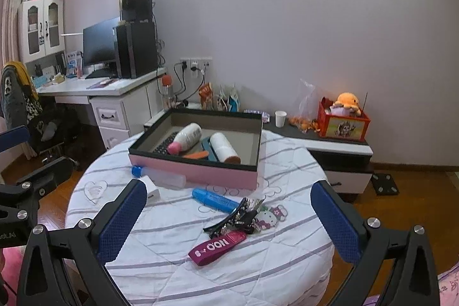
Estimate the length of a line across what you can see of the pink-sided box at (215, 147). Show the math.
Physical size ≈ 29.8 cm
Endpoints: (136, 140), (259, 152)
Size in the image = √((259 - 136)² + (152 - 140)²) = 124 px
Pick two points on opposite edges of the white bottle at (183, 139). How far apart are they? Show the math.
Physical size ≈ 4.7 cm
Endpoints: (178, 132), (190, 147)
Size in the image = √((190 - 178)² + (147 - 132)²) = 19 px
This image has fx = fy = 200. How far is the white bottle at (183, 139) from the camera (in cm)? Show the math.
Depth = focal length × physical size / size in the image = 200 × 4.7 / 19 = 49.5 cm
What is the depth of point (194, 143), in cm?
48.7
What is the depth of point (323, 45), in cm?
105.2
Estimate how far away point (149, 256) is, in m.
0.229
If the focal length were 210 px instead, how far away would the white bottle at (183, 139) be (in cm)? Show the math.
Depth = focal length × physical size / size in the image = 210 × 4.7 / 19 = 51.9 cm
